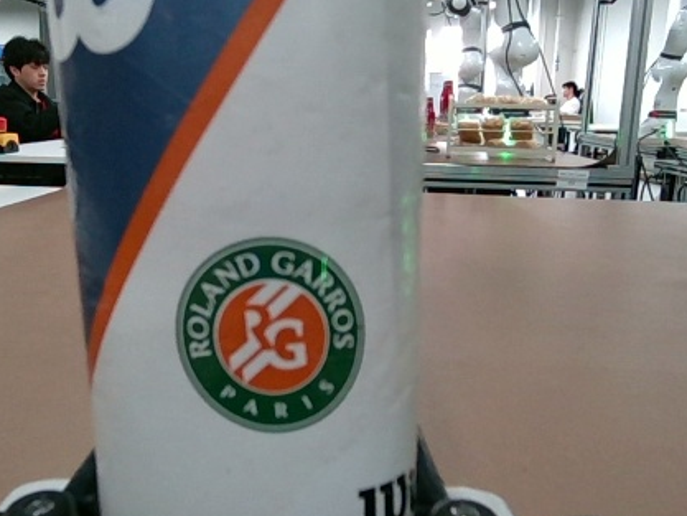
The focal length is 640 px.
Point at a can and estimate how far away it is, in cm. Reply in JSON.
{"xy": [252, 210], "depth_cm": 9.7}
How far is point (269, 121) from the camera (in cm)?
9.4
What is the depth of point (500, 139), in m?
1.990
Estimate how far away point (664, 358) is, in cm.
41.0
